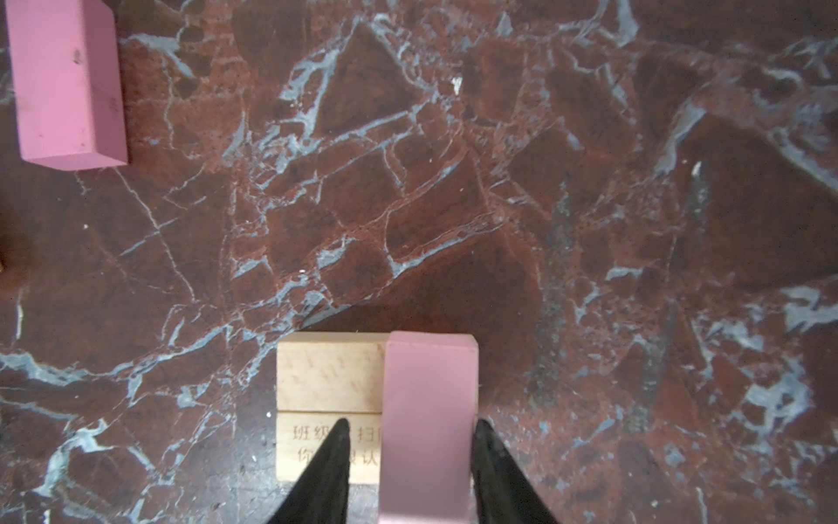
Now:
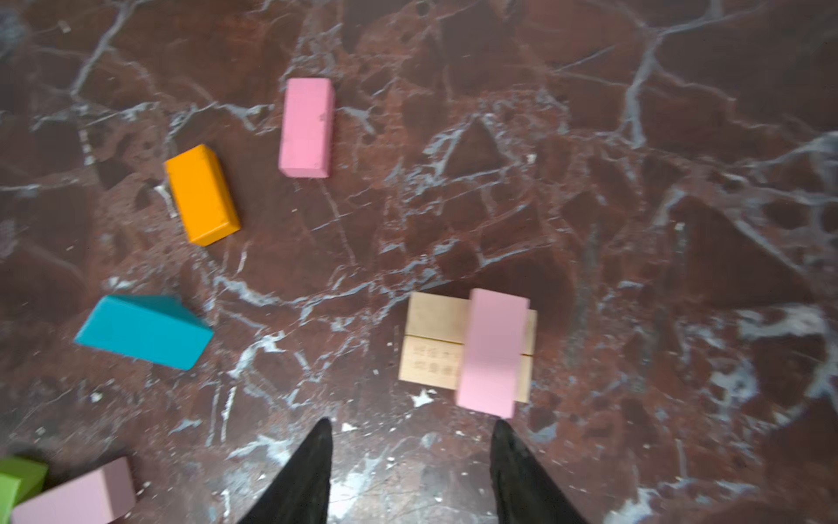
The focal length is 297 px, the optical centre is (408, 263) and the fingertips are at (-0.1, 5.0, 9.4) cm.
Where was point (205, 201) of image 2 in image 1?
out of view
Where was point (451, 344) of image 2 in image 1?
[351, 415]
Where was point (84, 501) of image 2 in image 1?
out of view
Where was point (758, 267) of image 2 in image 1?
[816, 218]
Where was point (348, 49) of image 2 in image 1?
out of view
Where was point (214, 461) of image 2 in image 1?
out of view
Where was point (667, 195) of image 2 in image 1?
[676, 119]
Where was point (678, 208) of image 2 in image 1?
[693, 138]
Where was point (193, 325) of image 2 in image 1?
out of view
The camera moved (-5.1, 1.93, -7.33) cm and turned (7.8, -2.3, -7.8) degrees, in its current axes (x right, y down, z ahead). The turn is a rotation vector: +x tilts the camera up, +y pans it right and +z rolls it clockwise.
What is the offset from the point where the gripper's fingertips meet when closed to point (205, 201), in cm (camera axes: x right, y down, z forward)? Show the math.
Match in image 1: out of view, so can't triangulate
Depth ≈ 19.4 cm
Right of the camera ≈ -13.3 cm
Down from the camera ≈ -3.9 cm
From the fingertips = (right, down, depth) - fingertips = (-13.3, -3.9, 19.4) - (-0.1, 5.0, 9.4) = (-13.2, -8.9, 10.0) cm
Between the fingers? no
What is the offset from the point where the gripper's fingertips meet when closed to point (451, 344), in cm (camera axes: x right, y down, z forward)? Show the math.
Match in image 1: (351, 415)
Lens distortion: small
Without the rotation = (351, 415) rotated by (-7.8, 2.3, 7.8) degrees = (335, 459)
Disparity in x = 335 - 451 = -116 px
Pixels from centre = 335 - 408 = -73 px
Depth = (focal length · move right - pixels from centre · move ahead) / disparity = (297 · (-5.1) - (-73) · (-7.33)) / (-116) = (-1514.7 - 535.09) / (-116) = -2049.79 / (-116) = 17.7 cm
Right of the camera ≈ 2.6 cm
Down from the camera ≈ 4.5 cm
From the fingertips = (right, down, depth) - fingertips = (2.6, 4.5, 17.7) - (-0.1, 5.0, 9.4) = (2.7, -0.5, 8.3) cm
Between the fingers? no
